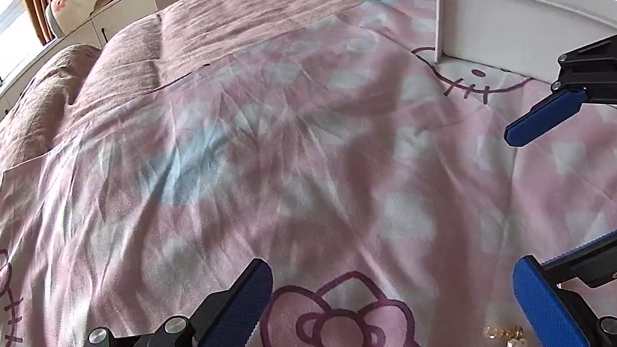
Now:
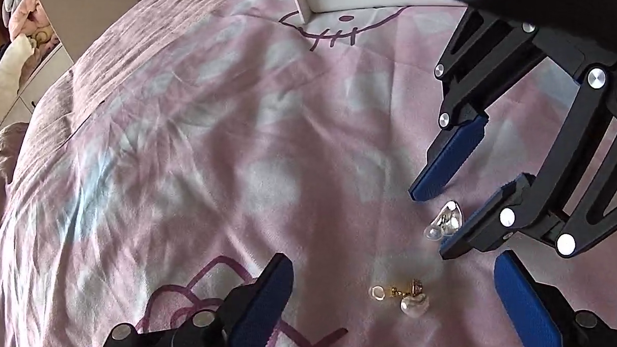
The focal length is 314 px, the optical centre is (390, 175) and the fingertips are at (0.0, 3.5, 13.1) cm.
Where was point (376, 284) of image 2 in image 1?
[490, 324]
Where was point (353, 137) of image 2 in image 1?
[480, 193]
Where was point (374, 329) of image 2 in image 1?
out of view
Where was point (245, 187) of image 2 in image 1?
[381, 212]
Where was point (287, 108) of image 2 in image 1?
[424, 147]
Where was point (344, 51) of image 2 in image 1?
[477, 107]
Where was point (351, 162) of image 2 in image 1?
[477, 215]
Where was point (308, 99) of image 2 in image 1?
[443, 144]
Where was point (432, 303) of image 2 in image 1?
out of view
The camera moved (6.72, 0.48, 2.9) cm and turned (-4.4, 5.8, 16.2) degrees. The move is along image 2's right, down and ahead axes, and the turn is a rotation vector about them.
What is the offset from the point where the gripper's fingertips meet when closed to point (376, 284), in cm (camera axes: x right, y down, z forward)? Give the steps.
Match in image 1: (490, 324)
Lens distortion: too large to triangulate
Depth by eye: about 14.3 cm
Right of the camera: about -0.6 cm
Down from the camera: about 5.2 cm
From the fingertips = (right, down, depth) - fingertips = (-0.6, 5.2, 14.3) - (0.0, 3.5, 13.1) = (-0.6, 1.7, 1.2) cm
Is that point where the fingertips would close? no
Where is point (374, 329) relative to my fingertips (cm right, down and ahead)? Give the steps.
Match in image 1: out of view, so can't triangulate
Depth by eye: about 12.7 cm
Right of the camera: about -0.7 cm
Down from the camera: about 6.8 cm
From the fingertips = (right, down, depth) - fingertips = (-0.7, 6.8, 12.7) - (0.0, 3.5, 13.1) = (-0.7, 3.3, -0.4) cm
Is that point where the fingertips would close? no
